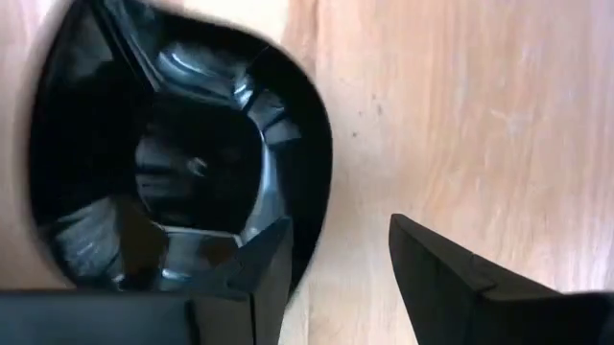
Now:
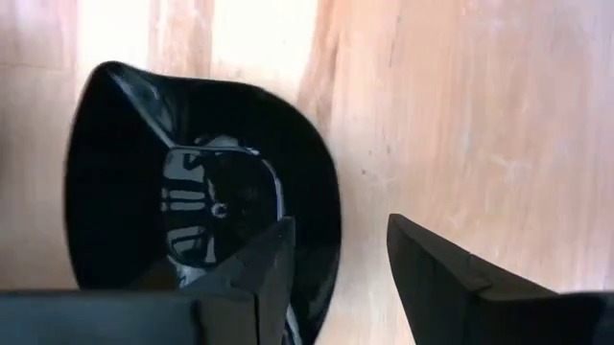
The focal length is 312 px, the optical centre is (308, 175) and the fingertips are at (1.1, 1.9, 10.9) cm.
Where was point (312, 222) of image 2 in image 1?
[301, 190]
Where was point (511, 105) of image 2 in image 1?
[509, 55]
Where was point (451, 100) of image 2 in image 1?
[444, 51]
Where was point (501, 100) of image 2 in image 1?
[497, 48]
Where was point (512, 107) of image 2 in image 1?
[510, 57]
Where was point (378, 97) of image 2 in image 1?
[365, 54]
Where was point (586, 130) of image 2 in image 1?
[590, 76]
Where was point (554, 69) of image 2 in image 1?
[555, 11]
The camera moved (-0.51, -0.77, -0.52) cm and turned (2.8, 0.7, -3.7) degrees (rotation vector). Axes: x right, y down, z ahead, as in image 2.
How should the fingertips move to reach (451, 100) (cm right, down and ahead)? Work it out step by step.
Same point in image 1: (444, 51)
Lens distortion: small
Corrected for the turn = (444, 51) rotated by (-2.8, -0.7, 3.7) degrees = (444, 78)
Parallax in y = 78 - 100 = -22 px
Pixels from centre = 78 - 175 = -97 px
Depth = (focal length * move down - pixels from centre * move ahead) / parallax = (312 * (-0.77) - (-97) * (-0.52)) / (-22) = (-240.24 - 50.44) / (-22) = -290.68 / (-22) = 13.2 cm
Right of the camera = (x - centre x) * depth / focal length = (451 - 308) * 13.2 / 312 = 6.0 cm
Down from the camera = (y - centre y) * depth / focal length = (100 - 175) * 13.2 / 312 = -3.2 cm
Offset = (right, down, depth) - fingertips = (6.0, -3.2, 13.2) - (1.1, 1.9, 10.9) = (4.9, -5.1, 2.3) cm
Would the fingertips close on that exact spot? no
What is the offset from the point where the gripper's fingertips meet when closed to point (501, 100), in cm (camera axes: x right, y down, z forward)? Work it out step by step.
Same point in image 1: (497, 48)
Lens distortion: small
Corrected for the turn = (497, 48) rotated by (-2.8, -0.7, 3.7) degrees = (496, 78)
Parallax in y = 78 - 100 = -22 px
Pixels from centre = 78 - 175 = -97 px
Depth = (focal length * move down - pixels from centre * move ahead) / parallax = (312 * (-0.77) - (-97) * (-0.52)) / (-22) = (-240.24 - 50.44) / (-22) = -290.68 / (-22) = 13.2 cm
Right of the camera = (x - centre x) * depth / focal length = (501 - 308) * 13.2 / 312 = 8.2 cm
Down from the camera = (y - centre y) * depth / focal length = (100 - 175) * 13.2 / 312 = -3.2 cm
Offset = (right, down, depth) - fingertips = (8.2, -3.2, 13.2) - (1.1, 1.9, 10.9) = (7.1, -5.1, 2.3) cm
Would the fingertips close on that exact spot? no
